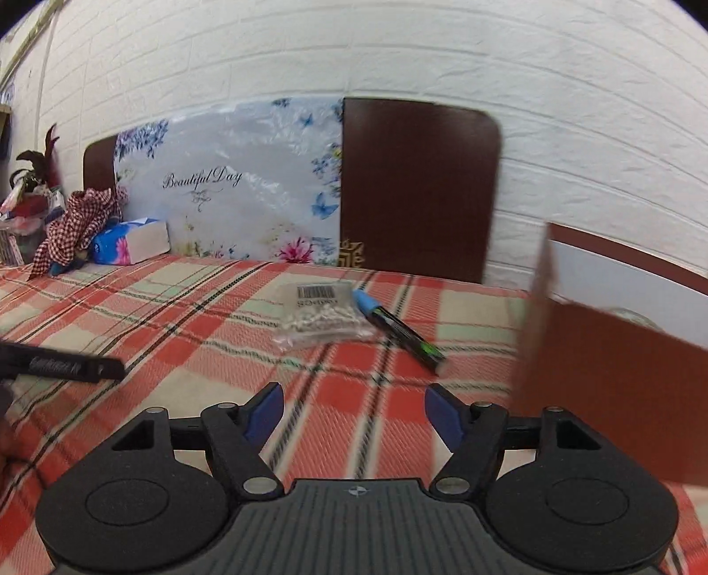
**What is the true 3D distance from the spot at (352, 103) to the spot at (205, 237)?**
~12.2 inches

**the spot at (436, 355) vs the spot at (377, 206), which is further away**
The spot at (377, 206)

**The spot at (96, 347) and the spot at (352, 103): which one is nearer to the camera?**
The spot at (96, 347)

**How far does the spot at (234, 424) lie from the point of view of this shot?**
~3.2 inches

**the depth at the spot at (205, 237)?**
~19.3 inches

